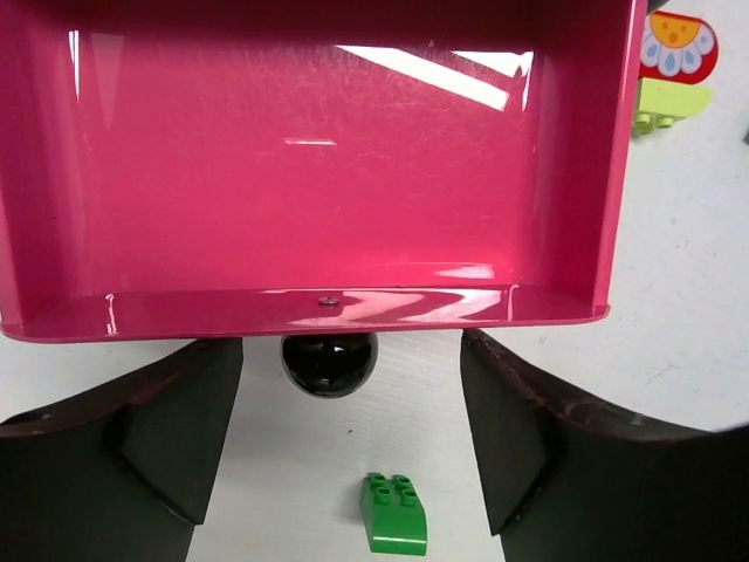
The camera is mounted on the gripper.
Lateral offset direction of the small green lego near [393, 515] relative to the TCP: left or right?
Right.
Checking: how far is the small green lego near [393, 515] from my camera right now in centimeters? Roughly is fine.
~26 centimeters.
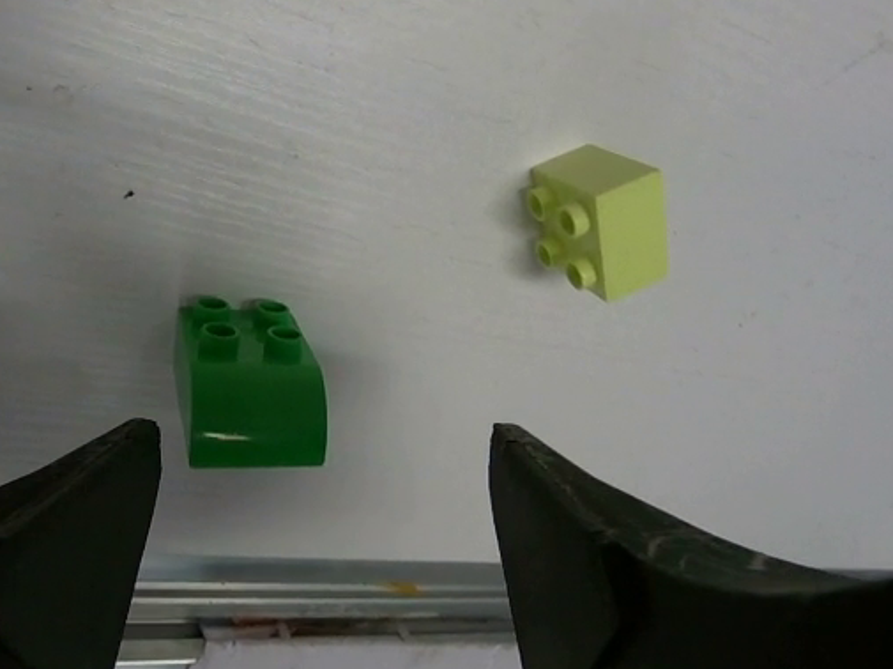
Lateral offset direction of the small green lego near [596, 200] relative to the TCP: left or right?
Right.
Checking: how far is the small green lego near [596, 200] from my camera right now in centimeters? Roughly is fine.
~17 centimeters.
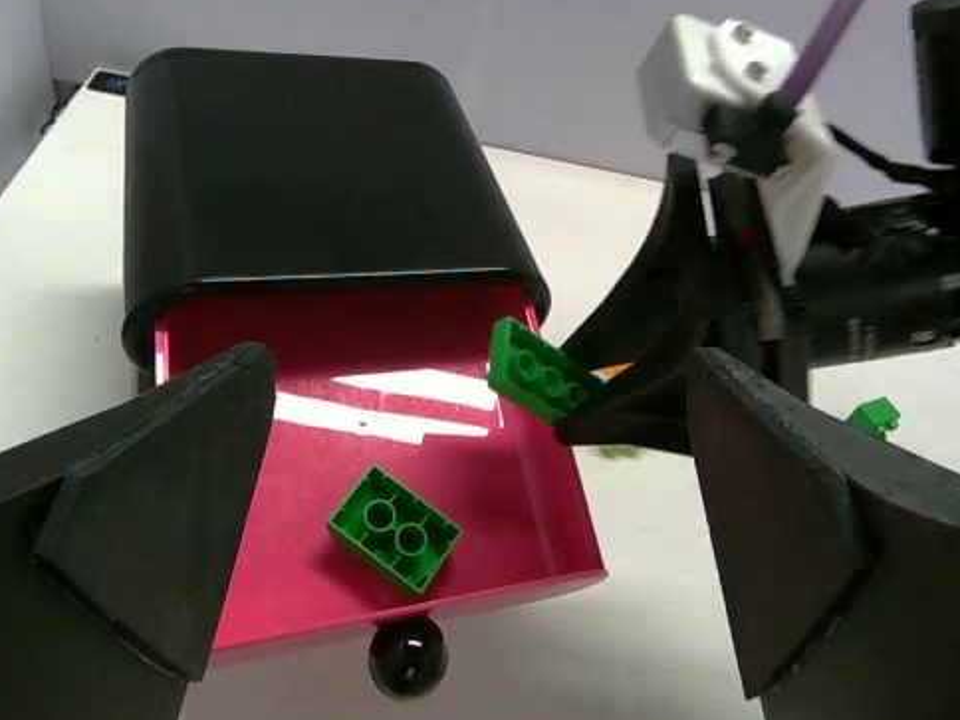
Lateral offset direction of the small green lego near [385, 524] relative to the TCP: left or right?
Left.
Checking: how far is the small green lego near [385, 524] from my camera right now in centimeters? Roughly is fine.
~32 centimeters.
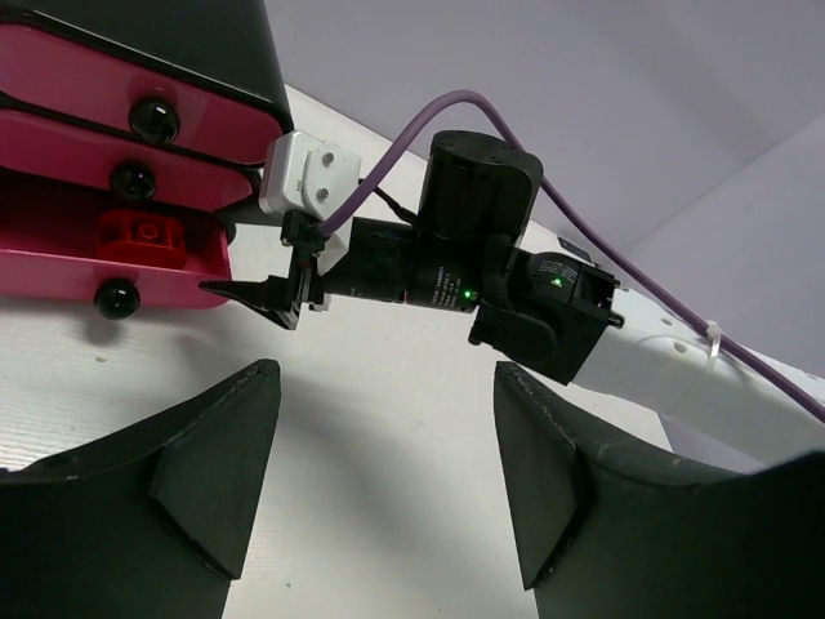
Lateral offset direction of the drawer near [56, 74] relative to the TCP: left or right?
Left.
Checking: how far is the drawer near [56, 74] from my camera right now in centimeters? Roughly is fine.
~29 centimeters.
